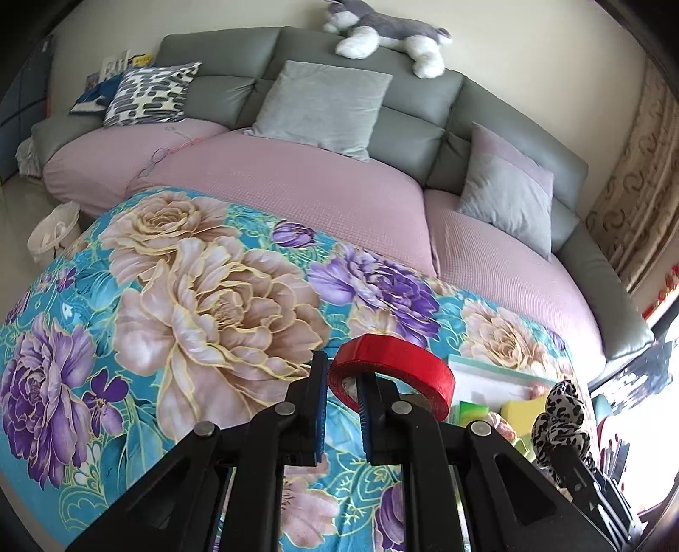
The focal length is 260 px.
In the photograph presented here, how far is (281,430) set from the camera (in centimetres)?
6.9

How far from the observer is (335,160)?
2.140 feet

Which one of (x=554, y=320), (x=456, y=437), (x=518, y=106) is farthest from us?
(x=518, y=106)

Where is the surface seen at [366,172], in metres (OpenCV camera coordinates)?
(0.076, -0.332, 0.665)

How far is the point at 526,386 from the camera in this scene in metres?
0.31

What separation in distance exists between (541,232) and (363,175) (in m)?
0.63

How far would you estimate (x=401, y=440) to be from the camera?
6.8 centimetres

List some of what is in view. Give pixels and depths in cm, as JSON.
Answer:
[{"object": "red tape roll", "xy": [393, 367], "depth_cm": 9.1}, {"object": "floral cloth", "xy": [183, 297], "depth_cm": 26.9}]

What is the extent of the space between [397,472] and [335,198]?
0.49 metres

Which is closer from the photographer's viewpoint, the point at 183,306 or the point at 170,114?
the point at 183,306

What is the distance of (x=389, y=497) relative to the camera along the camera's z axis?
0.629ft

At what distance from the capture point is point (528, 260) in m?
0.61

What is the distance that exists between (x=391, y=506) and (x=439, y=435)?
0.21m

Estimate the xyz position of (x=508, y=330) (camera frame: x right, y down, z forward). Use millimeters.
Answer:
(305, 69, 394)

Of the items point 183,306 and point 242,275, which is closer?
point 183,306

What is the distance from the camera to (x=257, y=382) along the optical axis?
240 millimetres

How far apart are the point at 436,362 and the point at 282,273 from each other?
276 millimetres

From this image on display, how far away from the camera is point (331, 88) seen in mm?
649
